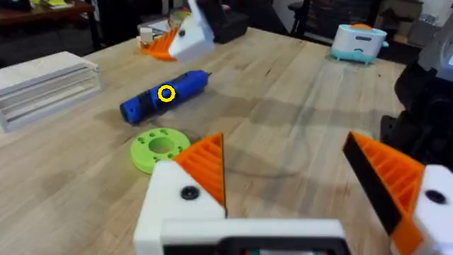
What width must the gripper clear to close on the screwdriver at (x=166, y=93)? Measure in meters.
About 0.052 meters across.

